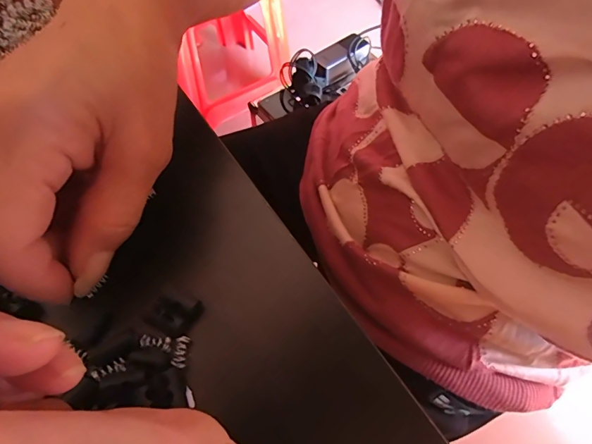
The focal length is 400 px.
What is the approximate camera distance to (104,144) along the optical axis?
145 millimetres

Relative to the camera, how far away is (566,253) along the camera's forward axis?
0.20 metres

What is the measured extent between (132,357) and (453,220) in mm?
203

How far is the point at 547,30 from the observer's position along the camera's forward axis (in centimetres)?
18.2

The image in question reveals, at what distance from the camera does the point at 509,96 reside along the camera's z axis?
188 millimetres

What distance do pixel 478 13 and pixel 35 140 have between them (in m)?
0.20

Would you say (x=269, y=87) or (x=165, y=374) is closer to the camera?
(x=165, y=374)

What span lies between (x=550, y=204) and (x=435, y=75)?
94mm

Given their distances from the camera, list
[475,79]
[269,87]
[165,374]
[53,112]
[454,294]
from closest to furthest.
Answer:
1. [53,112]
2. [165,374]
3. [475,79]
4. [454,294]
5. [269,87]

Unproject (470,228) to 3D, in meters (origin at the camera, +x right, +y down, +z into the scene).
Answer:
(0.111, 0.004, 0.251)

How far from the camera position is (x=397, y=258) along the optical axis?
29.2 cm

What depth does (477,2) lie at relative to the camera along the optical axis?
0.20 m

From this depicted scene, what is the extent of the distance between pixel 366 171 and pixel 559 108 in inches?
5.67

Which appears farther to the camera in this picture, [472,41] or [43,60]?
[472,41]

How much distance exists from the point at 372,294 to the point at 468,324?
2.77 inches

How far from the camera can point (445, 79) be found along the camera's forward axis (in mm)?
218

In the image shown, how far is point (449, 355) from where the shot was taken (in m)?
0.29

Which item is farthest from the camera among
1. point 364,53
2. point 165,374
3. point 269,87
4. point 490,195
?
point 269,87

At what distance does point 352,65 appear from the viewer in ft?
2.83

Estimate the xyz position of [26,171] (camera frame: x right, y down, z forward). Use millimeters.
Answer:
(-84, -16, 123)

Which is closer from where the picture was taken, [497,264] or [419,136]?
[497,264]

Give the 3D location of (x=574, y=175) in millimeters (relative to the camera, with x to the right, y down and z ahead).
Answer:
(126, -21, 180)

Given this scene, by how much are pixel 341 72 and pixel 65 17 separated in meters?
0.81
